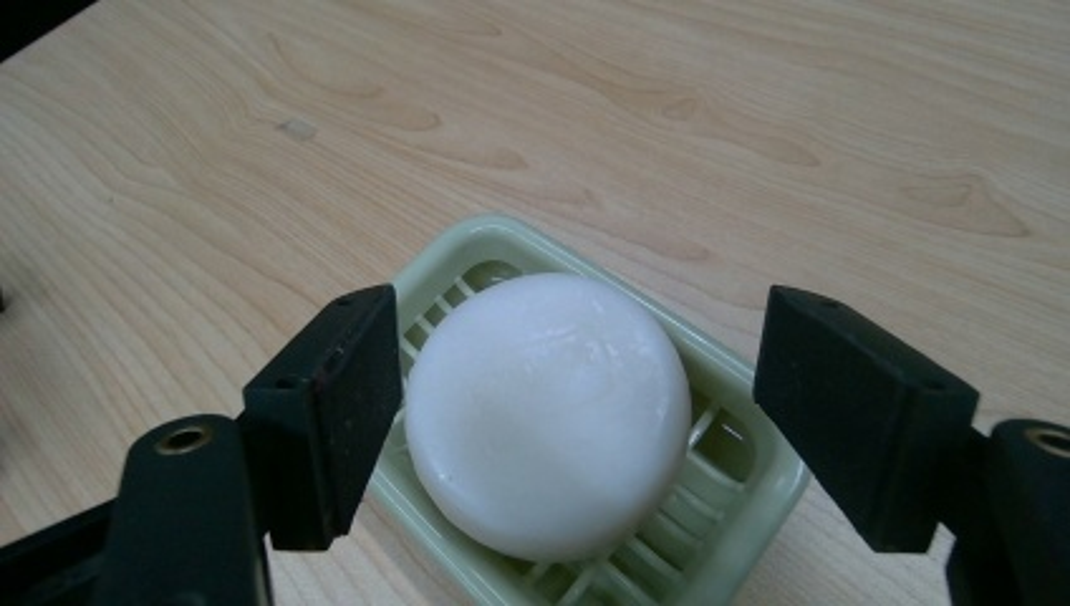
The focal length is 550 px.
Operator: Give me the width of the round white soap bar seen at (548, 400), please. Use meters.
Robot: 0.062
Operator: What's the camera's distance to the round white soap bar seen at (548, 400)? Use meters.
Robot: 0.120
